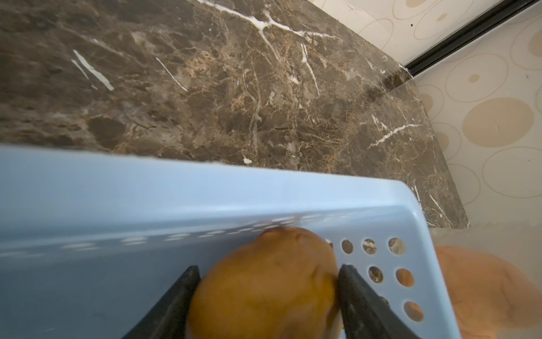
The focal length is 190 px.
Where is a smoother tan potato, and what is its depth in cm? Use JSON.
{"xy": [266, 293], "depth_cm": 6.6}
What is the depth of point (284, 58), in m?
0.212
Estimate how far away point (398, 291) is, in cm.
10.2
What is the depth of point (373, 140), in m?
0.276
